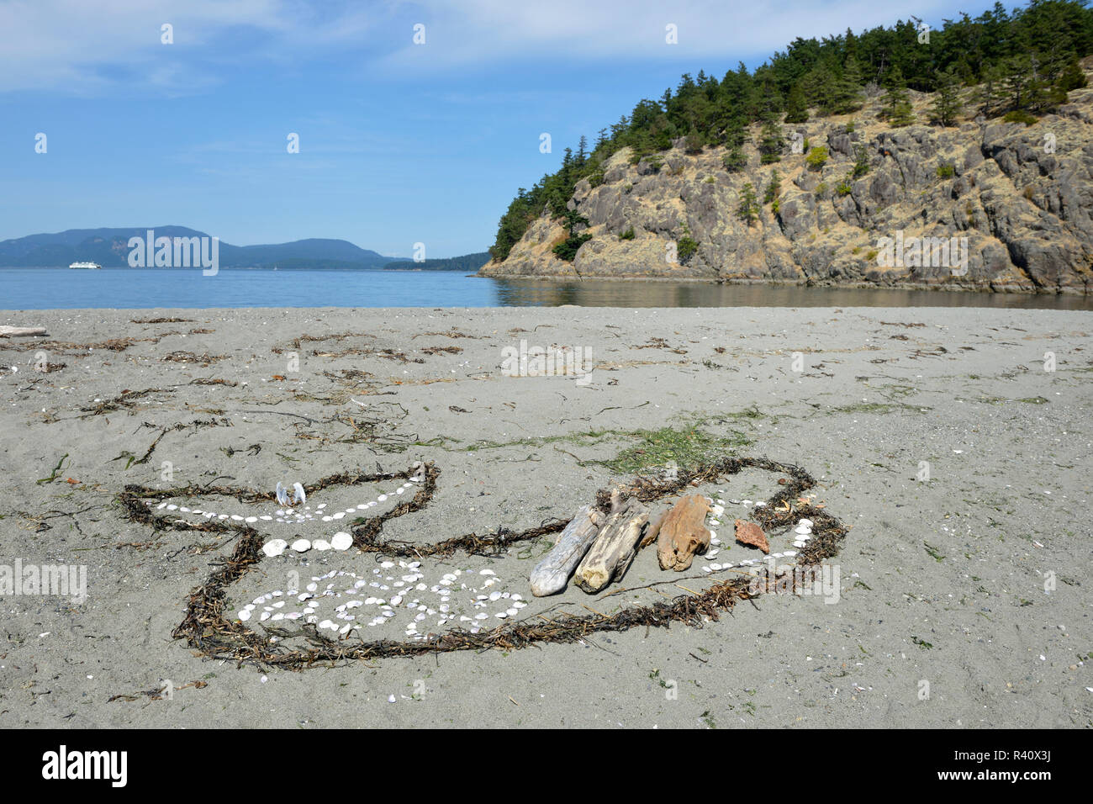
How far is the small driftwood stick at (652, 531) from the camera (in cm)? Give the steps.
Endpoints: (663, 509), (644, 547)
Actual span ≈ 42.7 cm
Span in pixels = √((663 − 644)² + (547 − 509)²) = 42 px
Focal length ≈ 580 px
Distance = focal length × actual span ÷ span in pixels = 580 × 42.7 ÷ 42 = 589.7 cm
